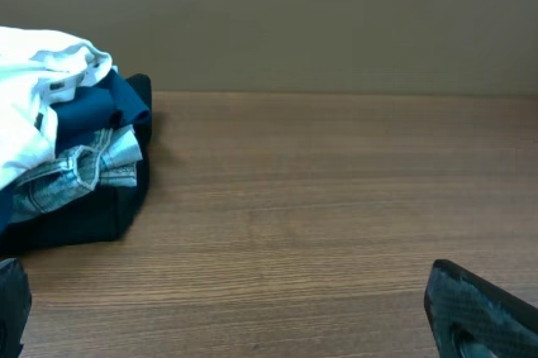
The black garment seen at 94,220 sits 0.263 m from the gripper's fingertips.
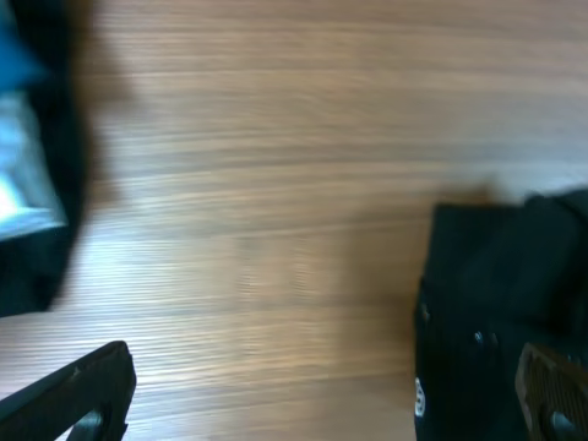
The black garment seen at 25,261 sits 0.222 m from the gripper's fingertips.
